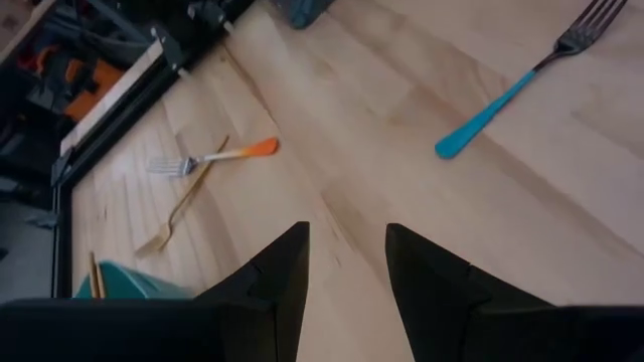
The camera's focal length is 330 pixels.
The photo shows the handle at pixel (453, 144), relative to the blue-handled fork at pixel (587, 29), on the left.
For the handle at pixel (453, 144) versus the blue-handled fork at pixel (587, 29) in the camera frame, the vertical direction is down.
